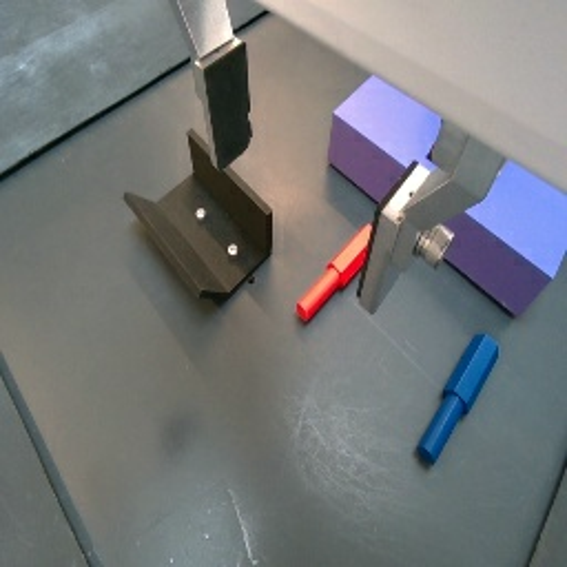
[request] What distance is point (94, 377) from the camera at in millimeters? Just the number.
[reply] 293
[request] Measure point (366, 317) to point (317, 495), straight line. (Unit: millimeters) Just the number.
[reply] 126
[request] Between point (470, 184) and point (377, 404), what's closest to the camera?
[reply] point (470, 184)
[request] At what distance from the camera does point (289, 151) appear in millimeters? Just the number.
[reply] 417
